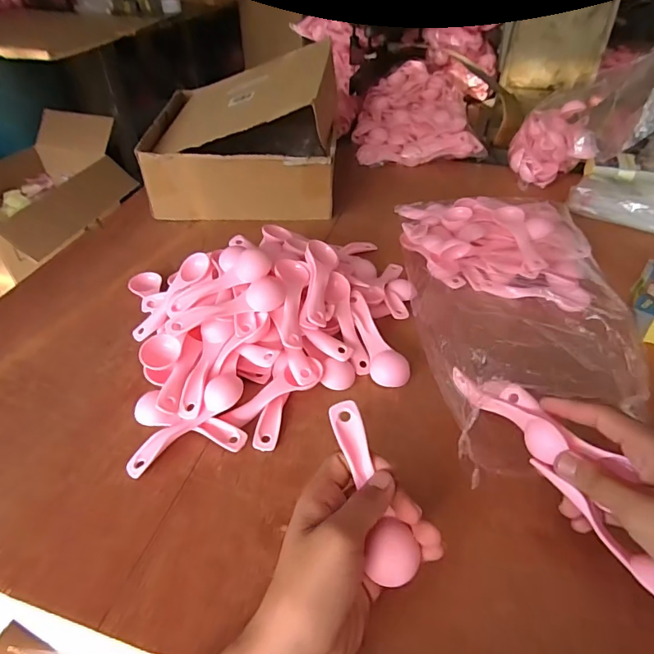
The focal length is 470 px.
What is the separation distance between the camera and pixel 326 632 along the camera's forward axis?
0.230m

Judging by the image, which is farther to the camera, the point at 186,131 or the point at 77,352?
the point at 186,131

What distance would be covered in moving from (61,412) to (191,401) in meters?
0.129

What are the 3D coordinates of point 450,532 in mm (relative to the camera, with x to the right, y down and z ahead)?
(90, 149, 339)

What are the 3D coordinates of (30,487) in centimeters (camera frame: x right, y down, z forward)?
(-23.1, 12.5, 36.5)

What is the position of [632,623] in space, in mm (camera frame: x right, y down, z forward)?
(185, 180, 284)

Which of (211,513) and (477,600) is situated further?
(211,513)

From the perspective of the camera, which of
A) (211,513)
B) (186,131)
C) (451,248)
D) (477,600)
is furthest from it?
(186,131)

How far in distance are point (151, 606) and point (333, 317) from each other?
0.903 feet

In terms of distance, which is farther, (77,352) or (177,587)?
(77,352)

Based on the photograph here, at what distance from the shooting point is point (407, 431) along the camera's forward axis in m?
0.402

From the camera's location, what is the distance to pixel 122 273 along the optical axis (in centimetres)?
57.7

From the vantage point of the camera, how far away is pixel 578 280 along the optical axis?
51.6cm

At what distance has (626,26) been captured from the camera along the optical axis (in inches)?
58.67

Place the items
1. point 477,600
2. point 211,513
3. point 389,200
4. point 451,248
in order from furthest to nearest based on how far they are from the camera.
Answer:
point 389,200
point 451,248
point 211,513
point 477,600

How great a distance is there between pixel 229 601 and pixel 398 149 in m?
0.743

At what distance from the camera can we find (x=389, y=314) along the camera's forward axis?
504mm

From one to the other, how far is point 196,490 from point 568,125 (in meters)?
0.820

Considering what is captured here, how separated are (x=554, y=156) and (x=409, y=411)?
0.532 metres

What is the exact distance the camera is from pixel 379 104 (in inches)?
36.36

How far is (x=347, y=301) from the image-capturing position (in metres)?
0.476

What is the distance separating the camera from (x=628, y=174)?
0.700 m

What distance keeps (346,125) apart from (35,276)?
0.621 m
